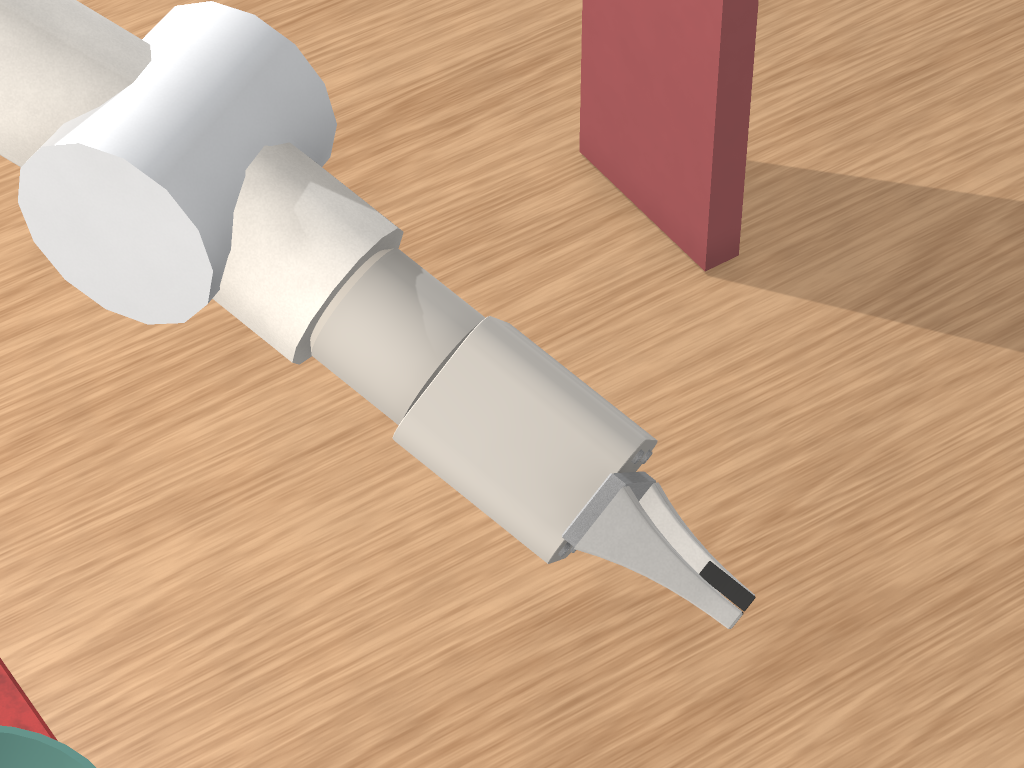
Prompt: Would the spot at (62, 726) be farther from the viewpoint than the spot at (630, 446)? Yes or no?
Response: Yes.

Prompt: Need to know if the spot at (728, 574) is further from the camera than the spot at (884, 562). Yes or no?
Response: No.

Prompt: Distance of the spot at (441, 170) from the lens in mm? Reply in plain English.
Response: The spot at (441, 170) is at a depth of 2463mm.

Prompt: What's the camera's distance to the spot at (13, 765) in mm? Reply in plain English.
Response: The camera is separated from the spot at (13, 765) by 1006mm.

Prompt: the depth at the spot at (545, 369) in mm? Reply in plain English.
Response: The depth of the spot at (545, 369) is 841mm.

